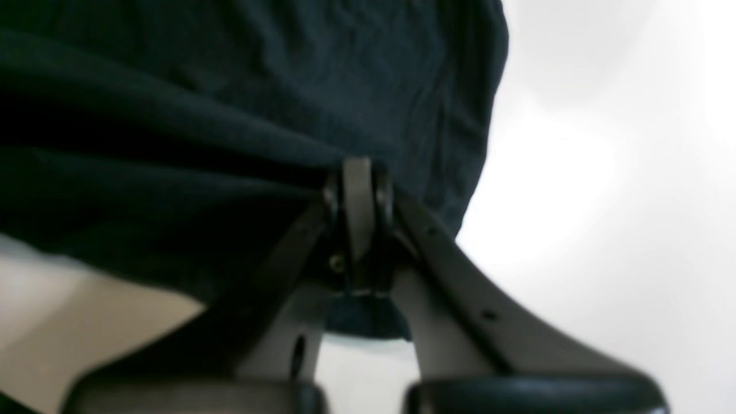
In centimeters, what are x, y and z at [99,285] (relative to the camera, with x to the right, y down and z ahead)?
(-13.7, 4.0, 15.9)

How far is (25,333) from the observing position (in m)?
0.15

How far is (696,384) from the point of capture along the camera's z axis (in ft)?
0.67

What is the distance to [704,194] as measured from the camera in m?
0.22

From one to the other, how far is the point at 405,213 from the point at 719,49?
0.33m

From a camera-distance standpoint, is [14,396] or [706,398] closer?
[14,396]

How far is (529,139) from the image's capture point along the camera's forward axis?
20.4cm

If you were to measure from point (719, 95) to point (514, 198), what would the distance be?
197 millimetres

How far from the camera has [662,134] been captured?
22.2 cm

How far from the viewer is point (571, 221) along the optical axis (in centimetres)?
20.2

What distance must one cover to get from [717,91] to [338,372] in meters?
0.34

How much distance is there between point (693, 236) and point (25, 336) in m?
0.40

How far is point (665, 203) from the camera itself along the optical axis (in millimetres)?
215

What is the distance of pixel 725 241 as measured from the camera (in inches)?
8.64

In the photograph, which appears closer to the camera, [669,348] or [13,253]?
[13,253]

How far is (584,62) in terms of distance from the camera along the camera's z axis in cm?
21.9

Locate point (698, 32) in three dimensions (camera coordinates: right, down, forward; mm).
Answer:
(258, -137, 241)

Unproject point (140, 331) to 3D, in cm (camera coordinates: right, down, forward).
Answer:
(-11.9, 6.4, 16.2)

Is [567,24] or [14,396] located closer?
[14,396]

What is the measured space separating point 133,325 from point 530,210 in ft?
0.77

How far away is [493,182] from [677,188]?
0.14 metres
